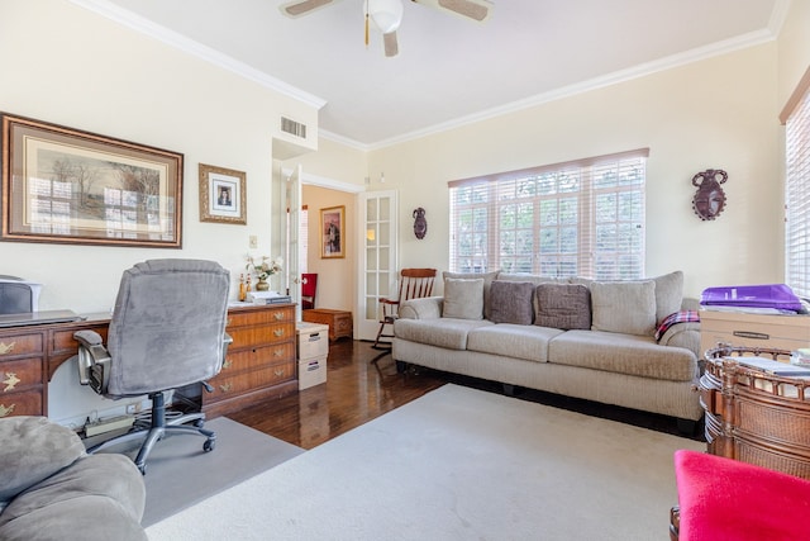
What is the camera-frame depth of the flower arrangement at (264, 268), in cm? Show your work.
Edges: (244, 266), (282, 269)
True span across the line of sight ≈ 35.5 cm
Span in the image = √((282 - 244)² + (269 - 266)²) = 38 px
Focal length ≈ 360 px
Depth = focal length × true span / span in the image = 360 × 35.5 / 38 = 336.3 cm
